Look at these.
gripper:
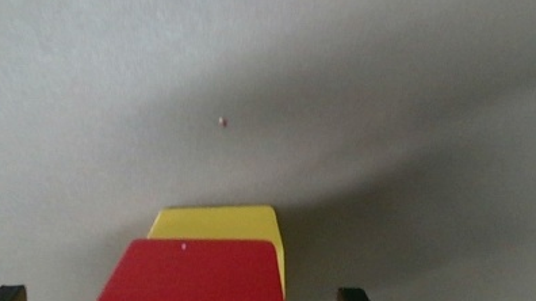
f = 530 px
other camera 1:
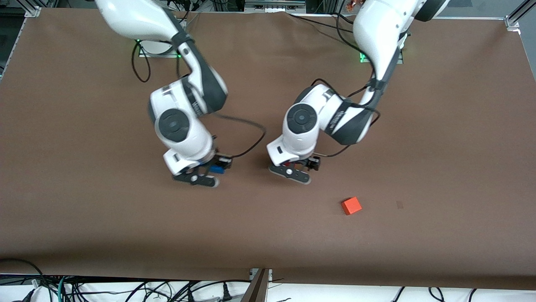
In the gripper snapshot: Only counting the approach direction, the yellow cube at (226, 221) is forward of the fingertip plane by 55 millimetres.
